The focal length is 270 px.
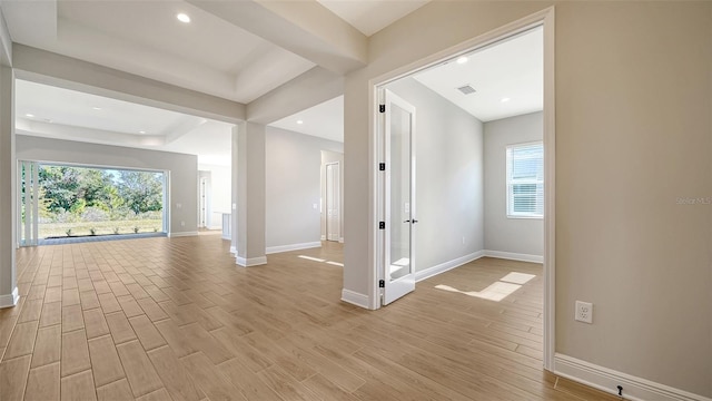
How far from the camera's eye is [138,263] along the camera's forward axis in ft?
17.0

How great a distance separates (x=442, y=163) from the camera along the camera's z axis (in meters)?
4.66

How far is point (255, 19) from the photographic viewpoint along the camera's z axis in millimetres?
2197

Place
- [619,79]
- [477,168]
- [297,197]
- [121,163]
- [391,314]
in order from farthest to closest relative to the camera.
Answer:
[121,163]
[297,197]
[477,168]
[391,314]
[619,79]

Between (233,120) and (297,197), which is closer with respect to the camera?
(233,120)

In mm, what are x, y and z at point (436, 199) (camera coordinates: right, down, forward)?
(1338, -9, 4516)

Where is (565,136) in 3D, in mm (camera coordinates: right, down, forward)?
(1379, -421, 1790)

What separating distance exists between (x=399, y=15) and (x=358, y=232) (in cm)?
225

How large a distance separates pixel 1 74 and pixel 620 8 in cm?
546

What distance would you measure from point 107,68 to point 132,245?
219 inches

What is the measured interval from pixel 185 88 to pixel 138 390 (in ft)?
13.2

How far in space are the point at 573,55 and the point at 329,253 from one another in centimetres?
549

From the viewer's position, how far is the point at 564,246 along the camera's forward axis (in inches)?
70.6

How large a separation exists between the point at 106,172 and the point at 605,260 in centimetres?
1247

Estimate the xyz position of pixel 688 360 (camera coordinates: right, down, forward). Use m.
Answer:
(1.75, 0.84, 1.44)

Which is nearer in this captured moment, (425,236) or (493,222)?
(425,236)

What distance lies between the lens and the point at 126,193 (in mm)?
9555

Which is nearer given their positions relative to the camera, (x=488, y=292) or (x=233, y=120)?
(x=488, y=292)

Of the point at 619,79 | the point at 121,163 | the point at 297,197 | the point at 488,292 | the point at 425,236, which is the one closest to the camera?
the point at 619,79

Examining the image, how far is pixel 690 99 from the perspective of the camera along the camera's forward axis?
1.43 meters

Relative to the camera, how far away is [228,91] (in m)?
4.35

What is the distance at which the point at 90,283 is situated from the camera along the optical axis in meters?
3.86

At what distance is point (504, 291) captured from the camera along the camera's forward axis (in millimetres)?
3605
